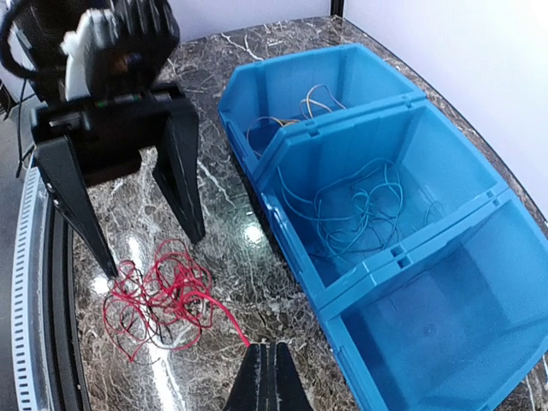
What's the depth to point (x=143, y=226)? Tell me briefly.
The scene depth at point (x=143, y=226) is 36.6 centimeters.
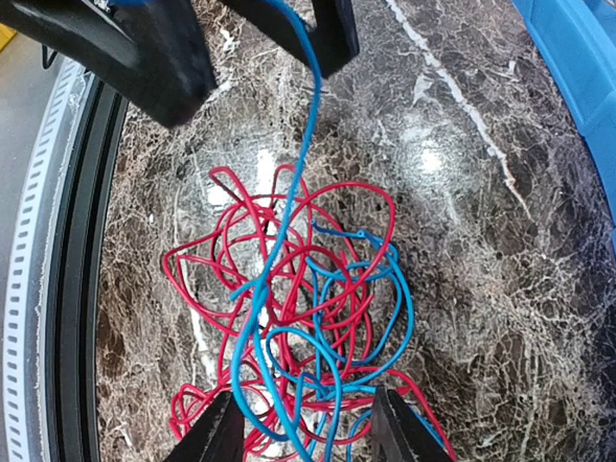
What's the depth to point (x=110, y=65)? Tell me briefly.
The scene depth at point (x=110, y=65) is 5.8 centimeters.
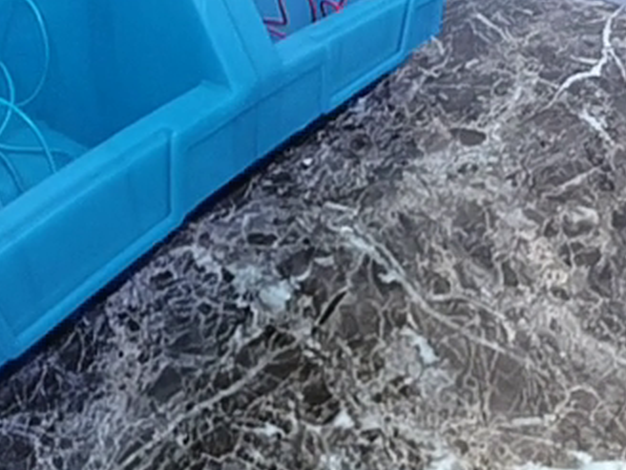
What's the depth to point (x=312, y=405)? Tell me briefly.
The scene depth at point (x=312, y=405) is 18.3 centimeters.
